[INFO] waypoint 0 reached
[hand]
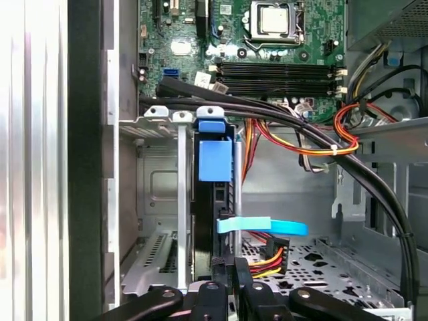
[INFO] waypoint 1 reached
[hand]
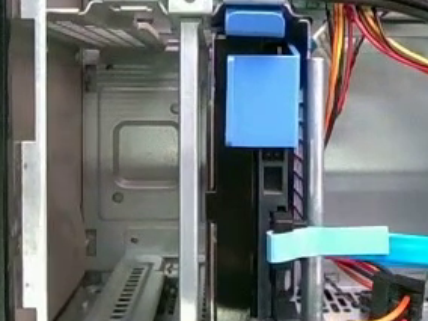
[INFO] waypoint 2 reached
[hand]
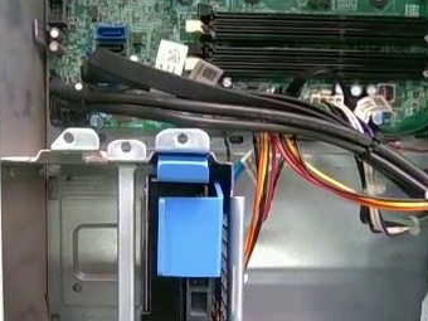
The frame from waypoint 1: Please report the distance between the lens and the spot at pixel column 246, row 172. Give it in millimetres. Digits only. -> 175
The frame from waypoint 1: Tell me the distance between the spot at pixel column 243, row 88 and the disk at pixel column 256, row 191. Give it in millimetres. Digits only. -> 31
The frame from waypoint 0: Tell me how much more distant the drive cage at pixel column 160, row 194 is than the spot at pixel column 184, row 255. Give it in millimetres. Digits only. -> 146
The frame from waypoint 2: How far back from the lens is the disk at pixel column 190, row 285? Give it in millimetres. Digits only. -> 165
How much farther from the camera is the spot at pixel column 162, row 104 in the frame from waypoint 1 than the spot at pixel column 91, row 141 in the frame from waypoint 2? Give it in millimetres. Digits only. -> 164
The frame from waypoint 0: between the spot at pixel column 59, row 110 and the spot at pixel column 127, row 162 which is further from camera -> spot at pixel column 59, row 110
